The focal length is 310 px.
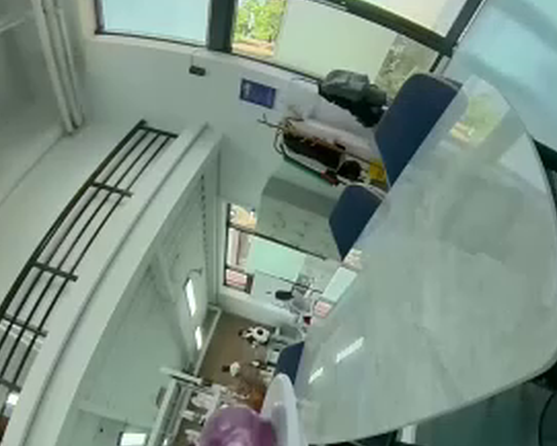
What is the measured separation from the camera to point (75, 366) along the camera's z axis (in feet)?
7.363

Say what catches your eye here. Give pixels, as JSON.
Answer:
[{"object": "eggplant", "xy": [233, 442]}, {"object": "plate", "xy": [290, 426]}]

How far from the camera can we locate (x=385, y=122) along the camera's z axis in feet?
2.913

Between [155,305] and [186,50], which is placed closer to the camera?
[186,50]

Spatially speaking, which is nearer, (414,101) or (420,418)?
(420,418)

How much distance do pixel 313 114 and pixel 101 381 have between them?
4.039 meters

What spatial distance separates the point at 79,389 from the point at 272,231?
3367 millimetres

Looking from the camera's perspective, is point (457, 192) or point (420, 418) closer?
point (420, 418)

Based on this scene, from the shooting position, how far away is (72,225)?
11.068ft

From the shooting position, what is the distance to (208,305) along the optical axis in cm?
594.3

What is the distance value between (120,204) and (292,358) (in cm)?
320.2

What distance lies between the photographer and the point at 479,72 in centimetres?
230.7

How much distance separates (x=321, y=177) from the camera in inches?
145.20

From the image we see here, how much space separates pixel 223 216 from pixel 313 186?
6.037ft

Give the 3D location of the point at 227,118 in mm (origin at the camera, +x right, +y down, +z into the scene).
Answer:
(-664, -1378, 4204)

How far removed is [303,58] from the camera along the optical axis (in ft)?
11.950

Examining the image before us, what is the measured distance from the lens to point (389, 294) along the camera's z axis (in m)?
0.557

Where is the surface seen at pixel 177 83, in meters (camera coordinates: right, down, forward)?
(-1.269, -1.827, 4.031)
